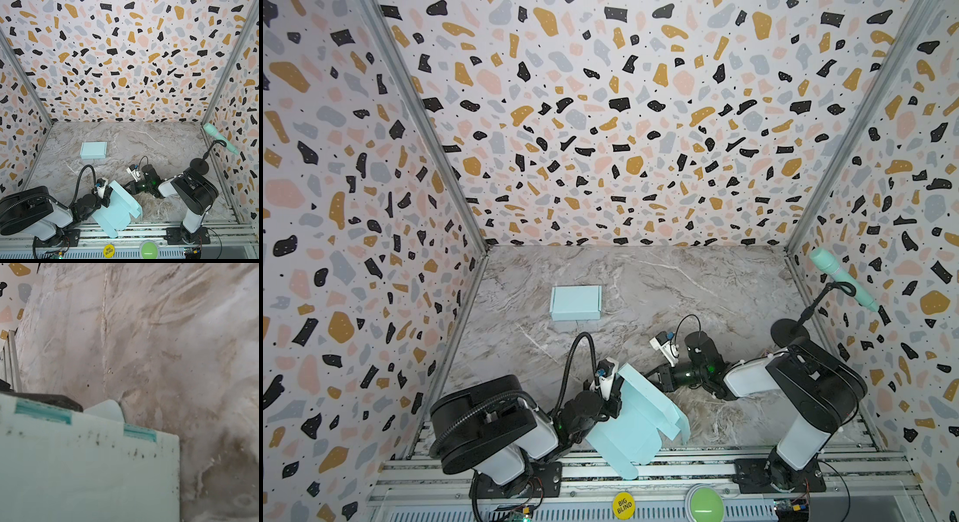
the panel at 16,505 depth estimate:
8.1 cm
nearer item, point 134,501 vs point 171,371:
Point 134,501
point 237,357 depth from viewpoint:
12.0 cm
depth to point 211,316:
13.9 cm
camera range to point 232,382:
11.9 cm
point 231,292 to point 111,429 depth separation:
2.2 cm
